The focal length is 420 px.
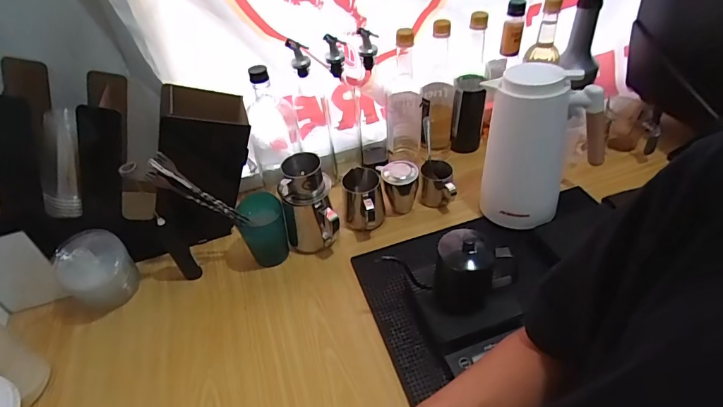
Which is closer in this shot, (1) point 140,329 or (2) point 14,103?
(2) point 14,103

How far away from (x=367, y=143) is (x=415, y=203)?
0.17 metres

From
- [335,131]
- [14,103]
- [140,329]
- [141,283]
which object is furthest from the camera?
[335,131]

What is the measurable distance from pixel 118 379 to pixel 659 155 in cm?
100.3

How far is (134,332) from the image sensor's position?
0.63 meters

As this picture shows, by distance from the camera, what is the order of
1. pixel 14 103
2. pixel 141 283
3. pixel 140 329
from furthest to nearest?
pixel 141 283 > pixel 140 329 > pixel 14 103

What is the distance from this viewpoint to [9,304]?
674mm

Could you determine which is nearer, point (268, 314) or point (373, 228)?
point (268, 314)

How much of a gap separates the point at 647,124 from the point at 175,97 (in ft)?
2.81

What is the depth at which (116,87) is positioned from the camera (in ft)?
1.97

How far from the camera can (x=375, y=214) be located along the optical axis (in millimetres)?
707

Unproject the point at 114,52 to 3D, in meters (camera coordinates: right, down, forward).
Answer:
(-0.359, -0.219, 0.609)

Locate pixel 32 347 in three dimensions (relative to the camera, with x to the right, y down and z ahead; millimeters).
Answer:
(-479, 209, 610)

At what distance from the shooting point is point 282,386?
573mm

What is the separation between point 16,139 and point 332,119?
0.47m

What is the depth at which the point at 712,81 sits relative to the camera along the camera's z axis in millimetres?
814

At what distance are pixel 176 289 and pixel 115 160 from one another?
0.23 m

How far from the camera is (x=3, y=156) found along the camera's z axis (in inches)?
21.88

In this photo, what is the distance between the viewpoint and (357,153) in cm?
88.0

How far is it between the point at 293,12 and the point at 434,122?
32.5 centimetres

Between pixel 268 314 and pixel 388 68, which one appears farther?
pixel 388 68

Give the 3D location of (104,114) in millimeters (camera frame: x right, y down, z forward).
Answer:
(-347, -121, 568)

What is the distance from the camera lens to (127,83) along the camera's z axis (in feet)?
2.10
